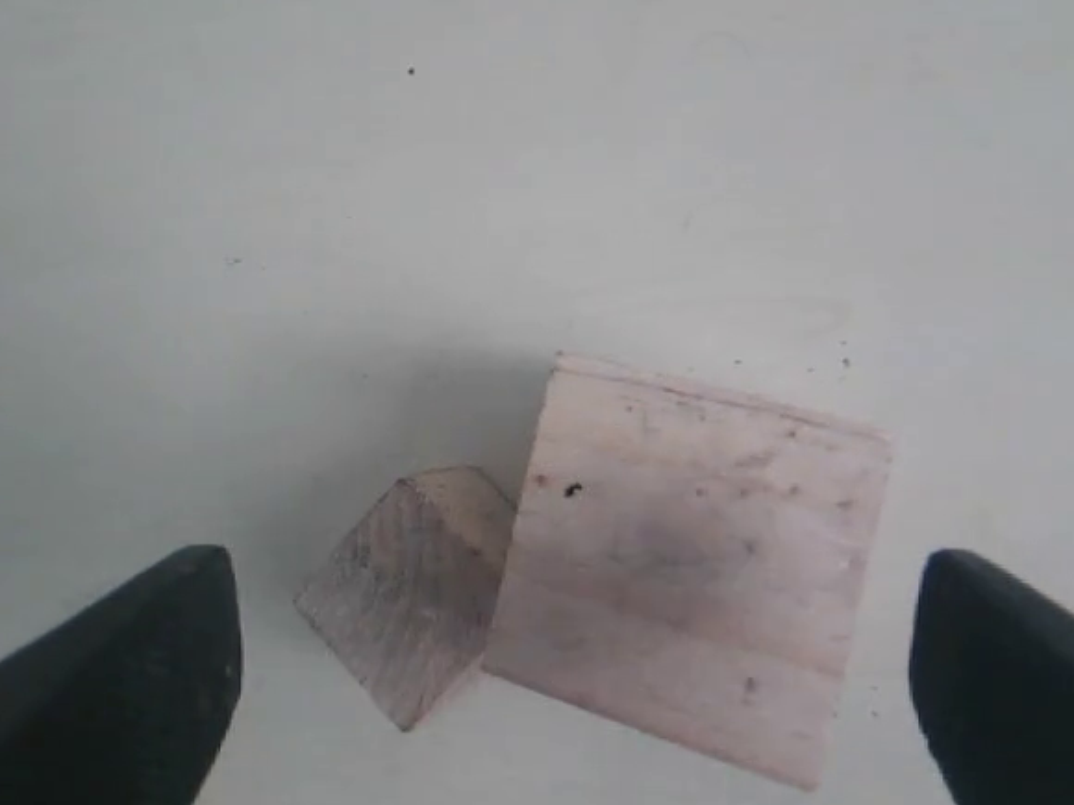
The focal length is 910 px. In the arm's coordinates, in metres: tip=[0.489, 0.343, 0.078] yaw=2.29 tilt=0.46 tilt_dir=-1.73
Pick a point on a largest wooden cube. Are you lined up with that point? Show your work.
Largest wooden cube: pixel (695, 533)
Going straight down, the gripper lands at: (636, 543)
Offset right in the picture ≈ 0.010 m
Offset up in the picture ≈ 0.002 m
Picture right, in the arm's axes = (cos(yaw), sin(yaw)) = (cos(2.29), sin(2.29)) = (-0.659, 0.752)
Picture up, in the arm's axes = (-sin(yaw), cos(yaw)) = (-0.752, -0.659)
Move = offset right · picture right + offset up · picture up = 0.010 · (-0.659, 0.752) + 0.002 · (-0.752, -0.659) = (-0.008, 0.006) m
Goal = tip + move = (0.489, 0.343) + (-0.008, 0.006) = (0.481, 0.349) m
Distance to move = √((-0.008)² + 0.006²) = 0.010 m
Lined up (within 0.02 m)? 0.010 < 0.02, so yes
